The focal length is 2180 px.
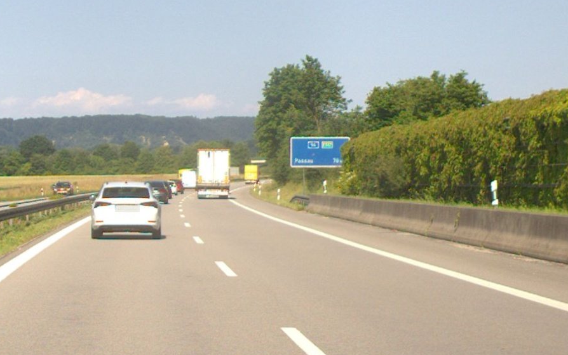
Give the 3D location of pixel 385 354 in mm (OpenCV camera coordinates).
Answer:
(899, 1547, 19274)

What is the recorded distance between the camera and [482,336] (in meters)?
21.3

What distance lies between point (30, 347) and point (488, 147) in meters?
46.2

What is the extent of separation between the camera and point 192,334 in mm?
21290

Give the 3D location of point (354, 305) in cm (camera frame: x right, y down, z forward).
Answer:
(84, 152, 2606)

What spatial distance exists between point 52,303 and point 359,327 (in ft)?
16.9

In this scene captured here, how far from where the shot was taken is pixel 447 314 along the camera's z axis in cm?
2468

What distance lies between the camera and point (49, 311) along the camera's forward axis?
2475cm

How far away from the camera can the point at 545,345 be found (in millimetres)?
20389

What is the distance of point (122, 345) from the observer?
64.6ft

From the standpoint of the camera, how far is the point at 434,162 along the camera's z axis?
78558 millimetres

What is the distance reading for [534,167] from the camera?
57.1 metres

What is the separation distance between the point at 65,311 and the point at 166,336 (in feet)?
13.7

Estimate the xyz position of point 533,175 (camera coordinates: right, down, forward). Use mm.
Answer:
(6517, -54, 57542)

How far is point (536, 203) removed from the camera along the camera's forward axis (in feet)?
168
